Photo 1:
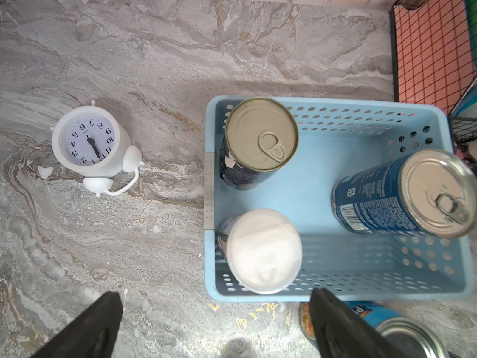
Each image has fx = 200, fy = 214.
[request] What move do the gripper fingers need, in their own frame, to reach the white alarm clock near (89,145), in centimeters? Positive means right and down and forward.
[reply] -17.0, -0.8, 20.1
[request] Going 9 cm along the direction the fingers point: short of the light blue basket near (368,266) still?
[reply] Yes
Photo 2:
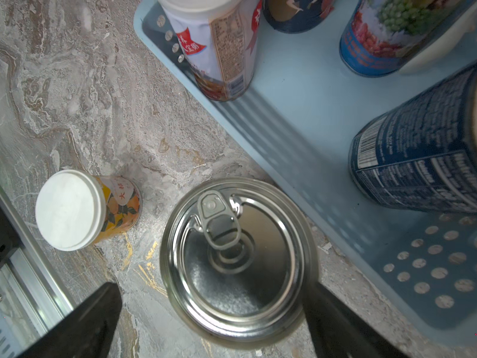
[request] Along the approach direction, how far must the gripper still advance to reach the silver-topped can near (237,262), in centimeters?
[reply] 1.9
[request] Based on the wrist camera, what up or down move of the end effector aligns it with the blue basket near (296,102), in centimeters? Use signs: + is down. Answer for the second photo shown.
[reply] -5.9
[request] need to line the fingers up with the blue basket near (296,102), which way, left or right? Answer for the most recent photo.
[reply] right
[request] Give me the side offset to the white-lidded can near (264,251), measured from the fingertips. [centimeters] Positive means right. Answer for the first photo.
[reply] 4.1
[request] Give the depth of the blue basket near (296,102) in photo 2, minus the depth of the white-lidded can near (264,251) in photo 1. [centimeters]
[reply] 4.5
